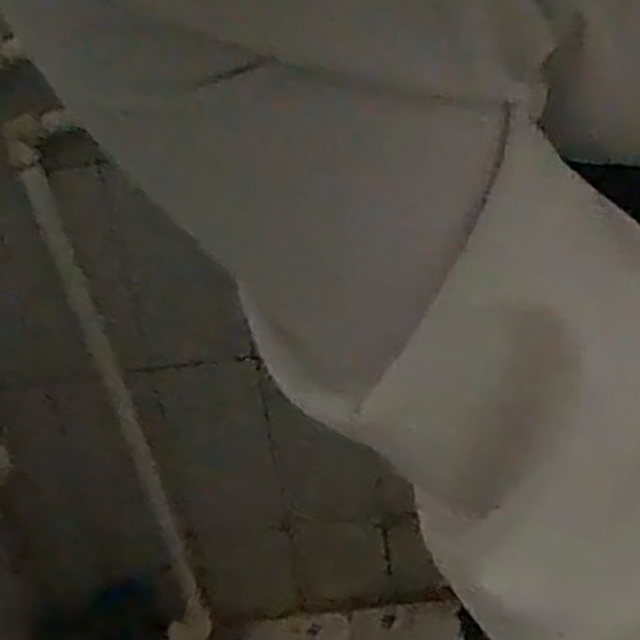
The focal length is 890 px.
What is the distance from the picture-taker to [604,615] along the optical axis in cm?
26.9

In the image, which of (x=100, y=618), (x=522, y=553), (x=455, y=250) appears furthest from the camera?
(x=100, y=618)

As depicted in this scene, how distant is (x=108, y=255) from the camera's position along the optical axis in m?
0.991

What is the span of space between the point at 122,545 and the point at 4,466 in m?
0.283

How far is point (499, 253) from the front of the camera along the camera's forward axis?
23.0 centimetres

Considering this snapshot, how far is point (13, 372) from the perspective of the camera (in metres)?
1.013

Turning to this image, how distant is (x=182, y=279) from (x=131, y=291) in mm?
77

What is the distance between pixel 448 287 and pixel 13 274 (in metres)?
0.831

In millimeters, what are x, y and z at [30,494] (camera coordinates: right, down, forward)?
(-356, 215, 1087)

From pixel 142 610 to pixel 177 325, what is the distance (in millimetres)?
457

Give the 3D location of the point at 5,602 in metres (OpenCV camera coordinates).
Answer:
(-0.377, 0.338, 1.059)

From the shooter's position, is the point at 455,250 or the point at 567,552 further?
the point at 567,552

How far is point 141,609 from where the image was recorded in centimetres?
127.0

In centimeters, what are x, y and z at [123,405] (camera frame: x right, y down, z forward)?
(-22.9, 9.9, 103.4)

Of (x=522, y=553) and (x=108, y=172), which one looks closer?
(x=522, y=553)

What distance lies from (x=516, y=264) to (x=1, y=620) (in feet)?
3.278

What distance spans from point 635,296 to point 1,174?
0.811 metres

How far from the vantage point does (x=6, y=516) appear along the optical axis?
3.447 feet

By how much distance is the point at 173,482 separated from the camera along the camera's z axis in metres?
1.096

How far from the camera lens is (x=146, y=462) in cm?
106.9

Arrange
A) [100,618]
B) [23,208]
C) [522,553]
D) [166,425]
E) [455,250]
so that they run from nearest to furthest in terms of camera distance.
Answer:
[455,250] < [522,553] < [23,208] < [166,425] < [100,618]

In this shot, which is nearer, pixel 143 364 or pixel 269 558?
pixel 143 364

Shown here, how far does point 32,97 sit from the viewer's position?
2.976ft
